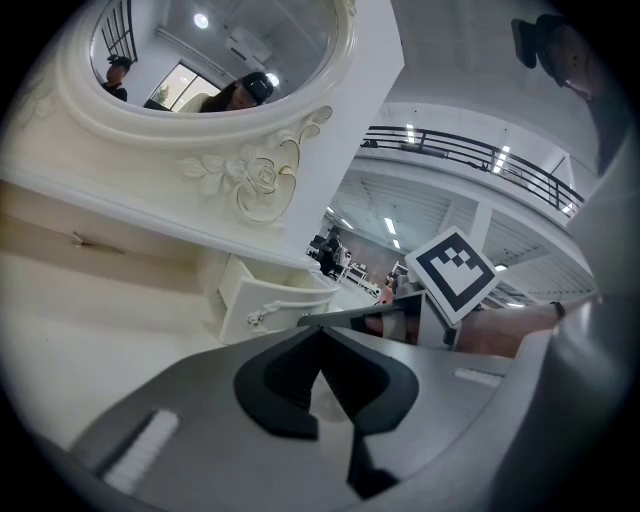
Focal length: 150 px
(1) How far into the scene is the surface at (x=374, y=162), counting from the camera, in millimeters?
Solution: 2346 mm
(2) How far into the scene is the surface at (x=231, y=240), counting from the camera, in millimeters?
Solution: 143 mm
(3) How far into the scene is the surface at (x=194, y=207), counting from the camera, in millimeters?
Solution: 193 mm
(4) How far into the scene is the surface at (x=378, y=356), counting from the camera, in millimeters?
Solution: 64 mm
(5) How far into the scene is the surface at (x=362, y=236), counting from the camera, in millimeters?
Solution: 4909 mm
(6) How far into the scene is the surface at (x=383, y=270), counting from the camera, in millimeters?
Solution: 4745 mm
